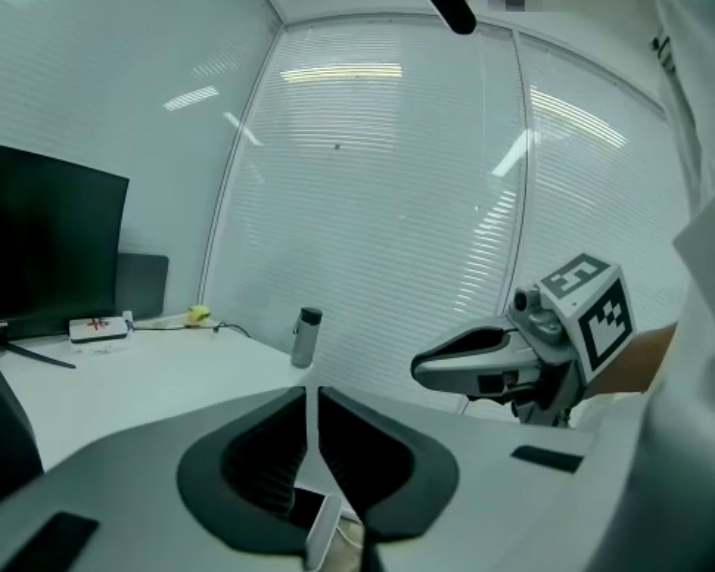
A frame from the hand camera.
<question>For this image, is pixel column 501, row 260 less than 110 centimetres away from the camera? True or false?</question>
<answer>true</answer>
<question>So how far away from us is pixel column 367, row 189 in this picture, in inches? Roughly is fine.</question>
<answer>30 inches, roughly.</answer>
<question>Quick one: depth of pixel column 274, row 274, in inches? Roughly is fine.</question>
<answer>I'd say 32 inches.</answer>
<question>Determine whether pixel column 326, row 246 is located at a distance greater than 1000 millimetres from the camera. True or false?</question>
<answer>false</answer>
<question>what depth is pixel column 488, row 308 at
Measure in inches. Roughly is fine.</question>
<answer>I'd say 28 inches.</answer>
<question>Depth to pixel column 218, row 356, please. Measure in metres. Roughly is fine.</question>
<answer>I'd say 0.59 metres.</answer>
